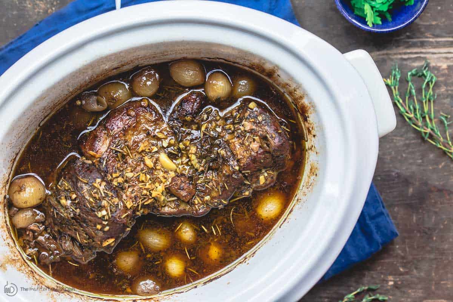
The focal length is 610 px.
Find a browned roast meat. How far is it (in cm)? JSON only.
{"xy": [157, 170], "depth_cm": 52.2}
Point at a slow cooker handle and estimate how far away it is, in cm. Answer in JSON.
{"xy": [375, 90], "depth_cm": 50.4}
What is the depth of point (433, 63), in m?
0.620
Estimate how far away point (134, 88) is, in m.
0.536
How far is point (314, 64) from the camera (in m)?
0.483
